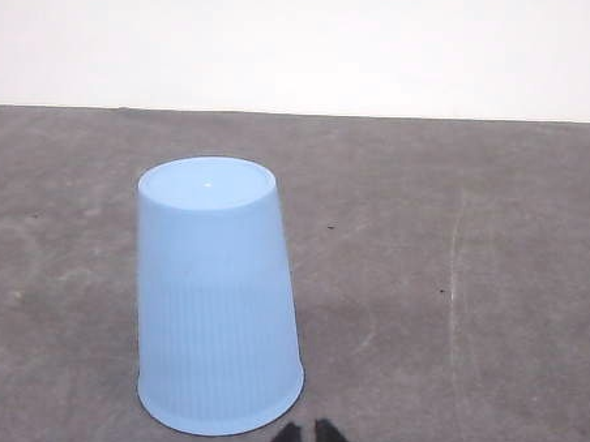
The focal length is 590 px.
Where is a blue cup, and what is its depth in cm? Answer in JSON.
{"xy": [219, 347], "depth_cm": 25.1}
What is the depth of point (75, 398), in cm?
29.0
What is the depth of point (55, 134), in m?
0.61
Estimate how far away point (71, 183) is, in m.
0.51
